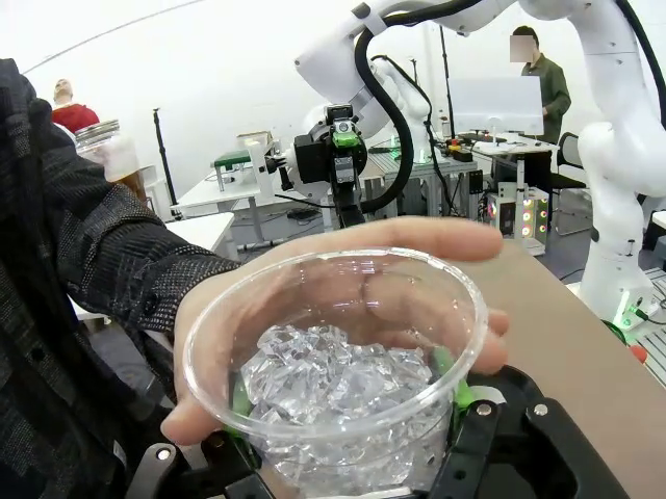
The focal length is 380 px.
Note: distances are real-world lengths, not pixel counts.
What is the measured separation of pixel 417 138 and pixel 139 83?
8.992 ft

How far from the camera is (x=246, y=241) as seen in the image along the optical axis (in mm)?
3286

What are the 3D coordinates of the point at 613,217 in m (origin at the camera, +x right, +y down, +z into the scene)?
(0.514, -0.070, 0.558)

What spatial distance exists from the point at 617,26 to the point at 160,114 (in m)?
3.673

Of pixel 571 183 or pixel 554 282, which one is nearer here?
pixel 554 282

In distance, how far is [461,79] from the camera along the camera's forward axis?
2.108m

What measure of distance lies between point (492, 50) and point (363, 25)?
10.516 feet

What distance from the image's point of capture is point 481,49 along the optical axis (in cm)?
290.2

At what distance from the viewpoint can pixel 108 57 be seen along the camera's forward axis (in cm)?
292.4

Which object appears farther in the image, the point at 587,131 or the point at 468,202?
the point at 468,202

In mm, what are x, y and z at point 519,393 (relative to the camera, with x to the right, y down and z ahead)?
(212, 157, 375)

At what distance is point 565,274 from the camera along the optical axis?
2.233m

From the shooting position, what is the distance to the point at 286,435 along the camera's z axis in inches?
3.55

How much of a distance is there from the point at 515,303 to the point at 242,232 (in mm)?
3170

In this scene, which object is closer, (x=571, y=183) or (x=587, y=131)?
(x=587, y=131)

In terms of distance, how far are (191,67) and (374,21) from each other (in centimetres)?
323.2

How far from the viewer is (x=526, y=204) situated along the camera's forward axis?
93.77 inches

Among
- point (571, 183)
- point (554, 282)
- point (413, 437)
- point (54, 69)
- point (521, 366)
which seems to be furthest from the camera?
point (54, 69)

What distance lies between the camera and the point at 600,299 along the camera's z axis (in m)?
0.614

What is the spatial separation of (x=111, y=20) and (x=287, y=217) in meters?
2.803

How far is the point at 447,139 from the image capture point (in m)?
2.564

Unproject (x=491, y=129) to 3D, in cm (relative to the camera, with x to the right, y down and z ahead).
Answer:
(99.1, -79.6, 214.2)

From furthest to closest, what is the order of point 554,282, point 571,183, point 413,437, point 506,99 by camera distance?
point 571,183, point 506,99, point 554,282, point 413,437
